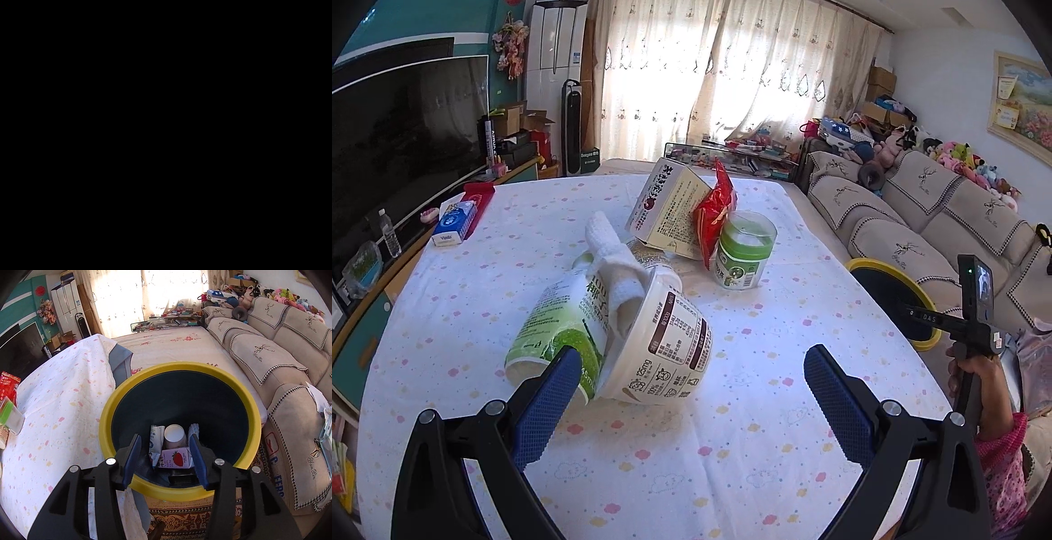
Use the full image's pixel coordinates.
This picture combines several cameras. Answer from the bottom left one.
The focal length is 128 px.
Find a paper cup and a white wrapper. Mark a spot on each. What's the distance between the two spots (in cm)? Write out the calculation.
Paper cup: at (174, 434), depth ≈ 32.1 cm
White wrapper: at (155, 440), depth ≈ 30.7 cm
Offset in the image plane ≈ 4.8 cm
Depth offset = 32.1 − 30.7 = 1.4 cm
Distance = √(offset in the image plane² + depth offset²) = √(4.8² + 1.4²) = 5.0 cm
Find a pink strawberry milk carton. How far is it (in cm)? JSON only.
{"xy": [176, 458], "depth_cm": 27.9}
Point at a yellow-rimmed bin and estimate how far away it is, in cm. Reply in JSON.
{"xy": [178, 367], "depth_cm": 24.3}
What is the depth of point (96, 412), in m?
0.191
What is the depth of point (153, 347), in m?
1.443
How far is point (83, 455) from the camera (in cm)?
11.6
